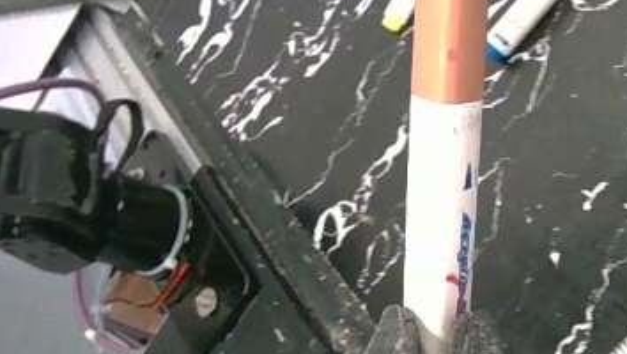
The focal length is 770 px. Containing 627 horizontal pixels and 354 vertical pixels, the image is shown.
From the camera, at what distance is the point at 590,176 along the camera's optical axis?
34.9 centimetres

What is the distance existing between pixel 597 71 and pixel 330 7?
0.219 m

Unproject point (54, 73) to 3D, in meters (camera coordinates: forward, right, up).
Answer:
(0.814, -0.240, 0.097)

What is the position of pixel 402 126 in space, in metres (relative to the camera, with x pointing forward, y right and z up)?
(0.450, 0.053, 0.029)

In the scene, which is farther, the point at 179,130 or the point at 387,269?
the point at 179,130

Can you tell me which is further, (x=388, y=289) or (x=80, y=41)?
(x=80, y=41)

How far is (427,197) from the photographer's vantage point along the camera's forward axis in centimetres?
13.5

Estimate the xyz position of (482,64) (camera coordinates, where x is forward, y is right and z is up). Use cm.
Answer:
(12.9, 2.9, 1.9)

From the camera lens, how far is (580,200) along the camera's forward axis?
349 mm

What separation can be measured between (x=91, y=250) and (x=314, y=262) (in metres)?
0.141

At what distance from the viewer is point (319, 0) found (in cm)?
54.4

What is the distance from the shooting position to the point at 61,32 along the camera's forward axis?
2.616ft

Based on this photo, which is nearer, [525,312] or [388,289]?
[525,312]

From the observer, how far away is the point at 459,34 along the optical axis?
12.5 cm

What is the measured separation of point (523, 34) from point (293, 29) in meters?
0.203

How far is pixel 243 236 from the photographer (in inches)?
20.92

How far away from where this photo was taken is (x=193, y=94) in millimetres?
624

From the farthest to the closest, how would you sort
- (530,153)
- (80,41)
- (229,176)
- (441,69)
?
(80,41), (229,176), (530,153), (441,69)

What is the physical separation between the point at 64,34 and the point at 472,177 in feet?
2.385

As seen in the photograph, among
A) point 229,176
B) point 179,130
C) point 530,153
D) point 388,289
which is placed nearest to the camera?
point 530,153

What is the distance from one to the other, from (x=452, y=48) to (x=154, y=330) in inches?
18.92

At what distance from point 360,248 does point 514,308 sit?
0.114 metres

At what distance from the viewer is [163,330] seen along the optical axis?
0.563 m
